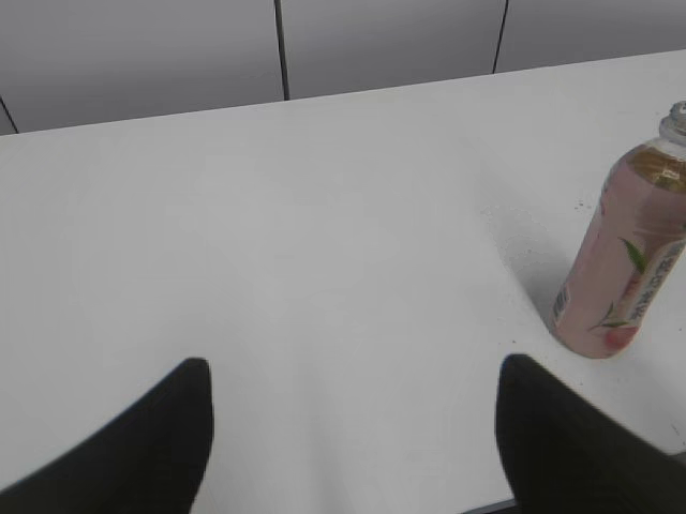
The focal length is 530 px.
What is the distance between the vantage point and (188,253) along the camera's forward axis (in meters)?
0.35

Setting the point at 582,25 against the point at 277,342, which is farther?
the point at 582,25

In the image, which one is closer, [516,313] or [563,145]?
[516,313]

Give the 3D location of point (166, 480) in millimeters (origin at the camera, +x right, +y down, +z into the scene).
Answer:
(-28, 38, 85)

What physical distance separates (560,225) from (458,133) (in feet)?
0.43

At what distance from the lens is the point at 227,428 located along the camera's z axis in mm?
264

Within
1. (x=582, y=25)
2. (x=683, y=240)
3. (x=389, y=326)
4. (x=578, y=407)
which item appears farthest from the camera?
(x=582, y=25)

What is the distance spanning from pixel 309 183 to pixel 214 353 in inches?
6.38

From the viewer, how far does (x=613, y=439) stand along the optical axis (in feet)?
0.25

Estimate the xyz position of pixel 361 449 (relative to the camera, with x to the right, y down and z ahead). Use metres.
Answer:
(0.009, 0.101, 0.255)

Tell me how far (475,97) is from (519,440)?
1.466 ft

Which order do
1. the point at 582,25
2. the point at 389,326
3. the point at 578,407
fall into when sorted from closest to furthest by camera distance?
1. the point at 578,407
2. the point at 389,326
3. the point at 582,25

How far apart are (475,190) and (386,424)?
20.2cm

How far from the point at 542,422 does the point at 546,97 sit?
46.7 centimetres

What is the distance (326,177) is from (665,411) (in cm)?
26.5

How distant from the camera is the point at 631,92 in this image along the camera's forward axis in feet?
1.65

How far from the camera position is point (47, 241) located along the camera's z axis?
0.36m

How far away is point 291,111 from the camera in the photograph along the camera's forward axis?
1.597 feet

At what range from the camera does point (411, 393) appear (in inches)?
10.89

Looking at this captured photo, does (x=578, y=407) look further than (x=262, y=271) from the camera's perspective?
No

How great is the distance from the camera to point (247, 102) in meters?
0.56

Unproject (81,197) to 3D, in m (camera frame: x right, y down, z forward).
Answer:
(-0.196, -0.032, 0.399)

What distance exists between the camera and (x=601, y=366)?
0.940ft
